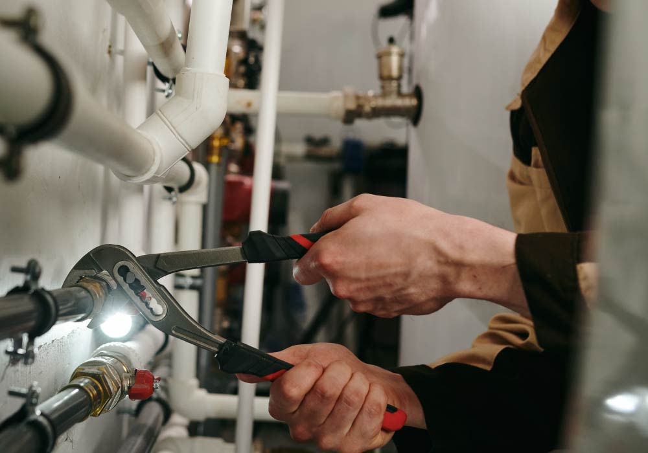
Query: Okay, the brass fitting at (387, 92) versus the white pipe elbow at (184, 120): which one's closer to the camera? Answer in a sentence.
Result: Looking at the brass fitting at (387, 92) and the white pipe elbow at (184, 120), what sits nearer the lens is the white pipe elbow.
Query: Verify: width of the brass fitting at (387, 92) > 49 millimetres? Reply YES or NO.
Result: YES
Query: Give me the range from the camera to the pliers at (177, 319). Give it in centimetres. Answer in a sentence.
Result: The camera is separated from the pliers at (177, 319) by 51.2 centimetres.
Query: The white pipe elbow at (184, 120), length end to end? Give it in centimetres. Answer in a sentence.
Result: The overall length of the white pipe elbow at (184, 120) works out to 10.1 centimetres.
